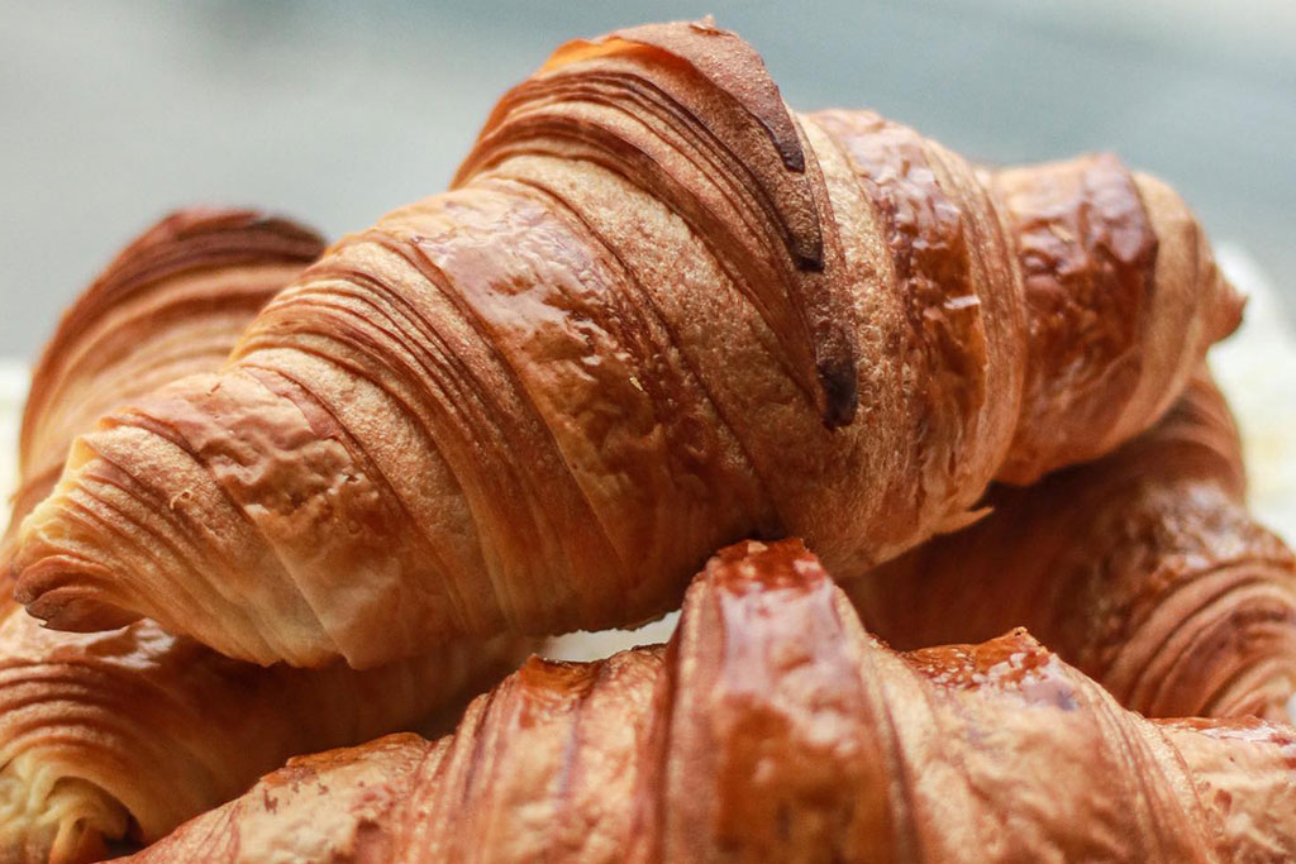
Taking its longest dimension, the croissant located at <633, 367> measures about 145 mm.
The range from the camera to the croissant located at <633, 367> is 230 mm.
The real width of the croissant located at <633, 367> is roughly 66 mm.
